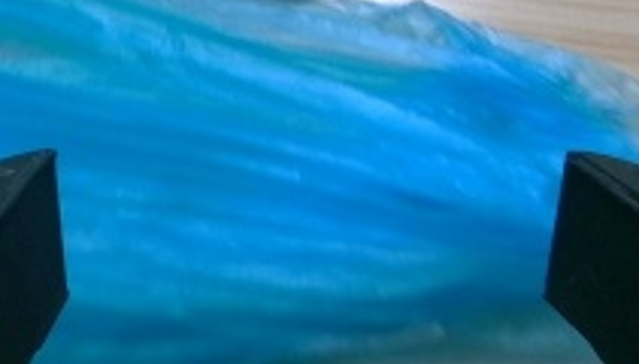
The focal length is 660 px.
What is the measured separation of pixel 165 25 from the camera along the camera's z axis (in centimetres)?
16.0

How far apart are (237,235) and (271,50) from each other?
0.05m

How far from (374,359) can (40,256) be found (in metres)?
0.07

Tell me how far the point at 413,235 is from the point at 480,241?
1.3 cm

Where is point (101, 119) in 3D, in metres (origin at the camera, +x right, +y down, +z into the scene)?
(-0.050, -0.014, 0.147)

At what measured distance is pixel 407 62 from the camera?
161 millimetres

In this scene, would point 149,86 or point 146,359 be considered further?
point 149,86

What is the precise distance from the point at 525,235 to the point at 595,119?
0.134ft

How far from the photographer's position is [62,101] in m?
0.15

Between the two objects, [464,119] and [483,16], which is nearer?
[464,119]

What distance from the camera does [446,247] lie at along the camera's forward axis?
0.14 m

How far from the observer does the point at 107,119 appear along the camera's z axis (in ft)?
0.48

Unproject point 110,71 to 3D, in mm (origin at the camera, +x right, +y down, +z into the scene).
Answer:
(-51, -27, 154)

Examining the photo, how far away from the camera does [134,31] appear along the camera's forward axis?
0.16 metres

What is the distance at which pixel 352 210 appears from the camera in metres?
0.14

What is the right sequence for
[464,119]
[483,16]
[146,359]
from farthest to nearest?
1. [483,16]
2. [464,119]
3. [146,359]

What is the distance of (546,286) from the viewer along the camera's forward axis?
10.3 centimetres

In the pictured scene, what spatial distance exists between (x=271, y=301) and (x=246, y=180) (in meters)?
0.03

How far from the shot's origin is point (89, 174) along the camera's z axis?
0.14 metres

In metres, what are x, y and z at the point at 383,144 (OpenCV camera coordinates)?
(0.013, -0.008, 0.145)

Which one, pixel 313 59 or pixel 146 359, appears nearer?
pixel 146 359

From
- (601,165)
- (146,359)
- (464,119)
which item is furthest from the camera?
(464,119)

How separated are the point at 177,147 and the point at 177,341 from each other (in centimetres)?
4.3
